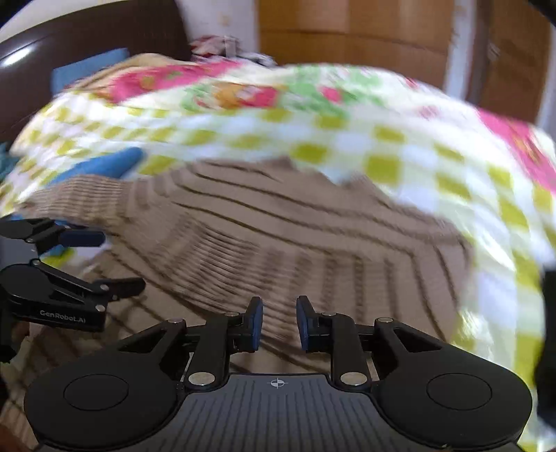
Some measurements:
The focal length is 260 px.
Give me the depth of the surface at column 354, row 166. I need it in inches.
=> About 13.9 inches from the camera.
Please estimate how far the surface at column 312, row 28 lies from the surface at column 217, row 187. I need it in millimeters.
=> That's roughly 2072 millimeters.
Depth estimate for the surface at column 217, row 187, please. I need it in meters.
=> Looks like 0.320 meters.
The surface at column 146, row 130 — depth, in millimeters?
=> Approximately 522 millimeters.
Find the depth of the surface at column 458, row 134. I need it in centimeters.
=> Its depth is about 38.1 centimeters.
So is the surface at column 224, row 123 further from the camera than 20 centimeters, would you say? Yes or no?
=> yes
